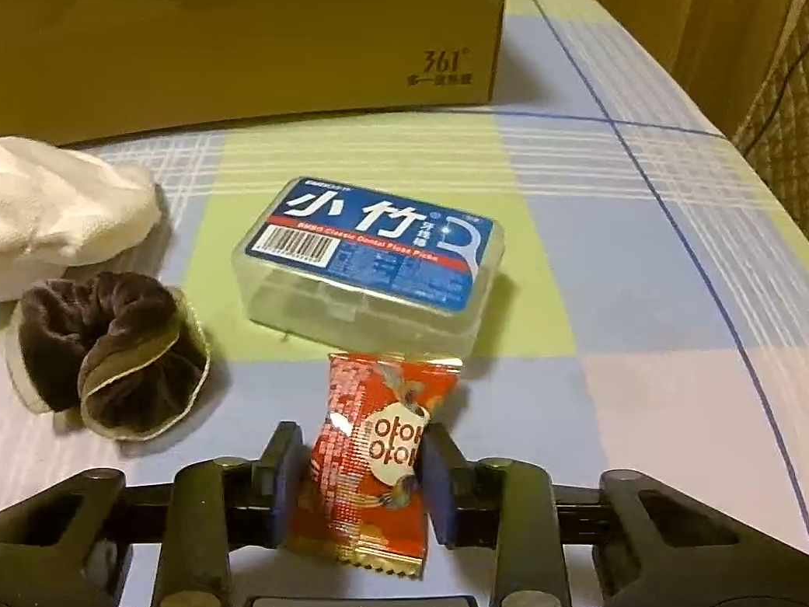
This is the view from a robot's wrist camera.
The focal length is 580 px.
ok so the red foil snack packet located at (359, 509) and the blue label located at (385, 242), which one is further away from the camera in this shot It's the blue label.
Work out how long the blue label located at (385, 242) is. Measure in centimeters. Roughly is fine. I'd say 7 cm.
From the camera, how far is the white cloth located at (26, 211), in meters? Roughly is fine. I'd say 0.19 m.
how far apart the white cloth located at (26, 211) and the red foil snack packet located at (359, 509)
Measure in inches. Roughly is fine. Best guess: 6 in.
